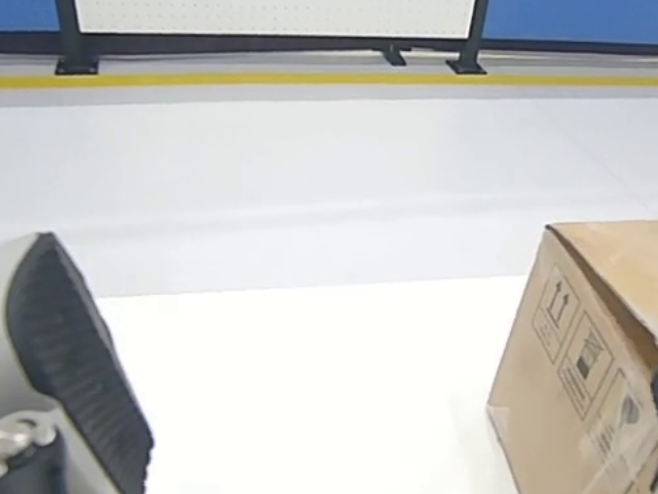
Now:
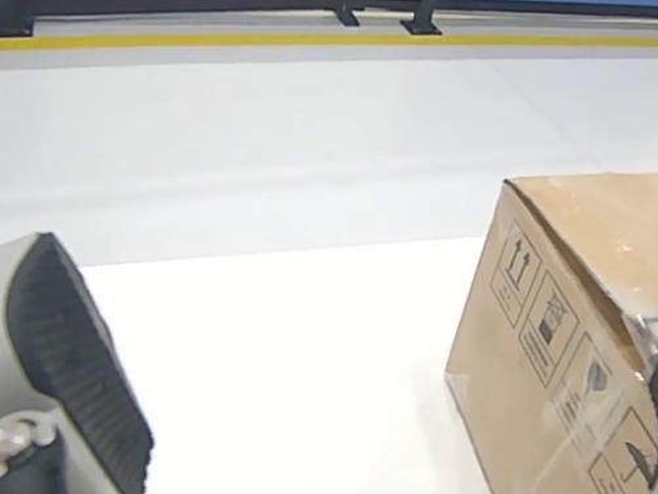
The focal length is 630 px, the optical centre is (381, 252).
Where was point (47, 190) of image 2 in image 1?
[106, 220]
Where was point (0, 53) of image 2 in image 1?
[67, 89]
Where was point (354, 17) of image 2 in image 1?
[401, 57]
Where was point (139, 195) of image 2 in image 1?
[191, 226]
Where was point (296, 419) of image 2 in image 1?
[346, 444]
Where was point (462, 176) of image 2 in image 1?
[503, 213]
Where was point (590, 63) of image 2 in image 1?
[635, 103]
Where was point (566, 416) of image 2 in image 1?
[601, 447]
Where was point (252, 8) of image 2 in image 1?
[303, 48]
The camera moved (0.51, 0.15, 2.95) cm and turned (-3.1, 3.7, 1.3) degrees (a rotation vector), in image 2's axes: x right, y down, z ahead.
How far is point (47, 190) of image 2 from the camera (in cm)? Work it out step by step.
Match in image 1: (106, 220)
Lens distortion: too large to triangulate
Depth by eye ≈ 146.6 cm
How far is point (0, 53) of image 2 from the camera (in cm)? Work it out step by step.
Match in image 1: (67, 89)
Lens distortion: too large to triangulate
Depth by eye ≈ 192.2 cm
